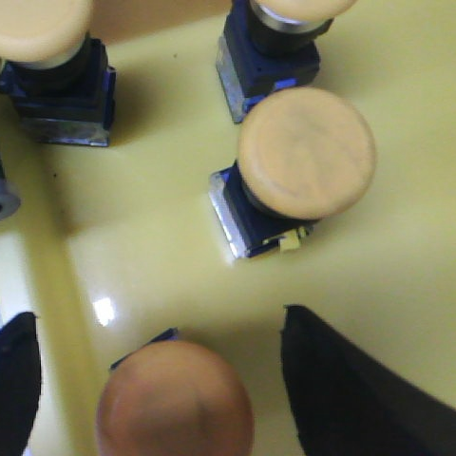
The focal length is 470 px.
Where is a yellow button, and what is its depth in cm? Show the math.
Position in the image: (307, 149)
Edges: (238, 153), (374, 153)
Size in the image = 374 - 238 = 136 px
Actual size: about 3.7 cm
Distance from the camera = focal length * actual size / size in the image = 470 * 3.7 / 136 = 12.8 cm
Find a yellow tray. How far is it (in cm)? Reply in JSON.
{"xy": [112, 247], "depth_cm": 19.8}
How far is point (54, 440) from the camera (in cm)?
15.1
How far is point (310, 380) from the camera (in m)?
0.099
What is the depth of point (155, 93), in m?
0.216
